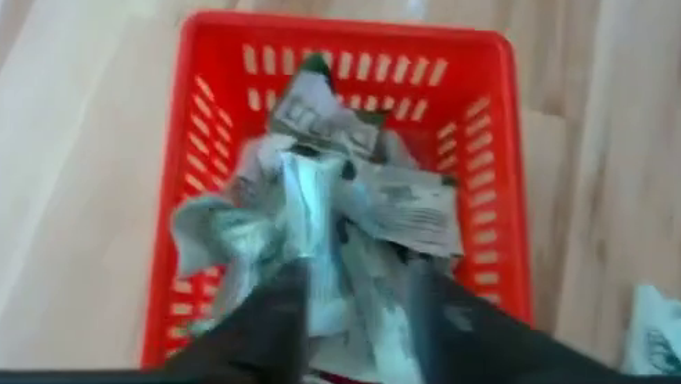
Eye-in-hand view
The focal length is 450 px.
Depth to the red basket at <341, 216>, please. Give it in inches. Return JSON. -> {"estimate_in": 6.0}
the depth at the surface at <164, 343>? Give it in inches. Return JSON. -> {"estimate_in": 5.0}
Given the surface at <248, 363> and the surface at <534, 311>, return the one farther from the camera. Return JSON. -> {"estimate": "surface at <534, 311>"}
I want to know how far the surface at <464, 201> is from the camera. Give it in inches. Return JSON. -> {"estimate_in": 6.9}
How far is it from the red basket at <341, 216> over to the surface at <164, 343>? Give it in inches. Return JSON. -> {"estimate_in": 2.7}
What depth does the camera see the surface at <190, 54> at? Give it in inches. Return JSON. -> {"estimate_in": 5.7}
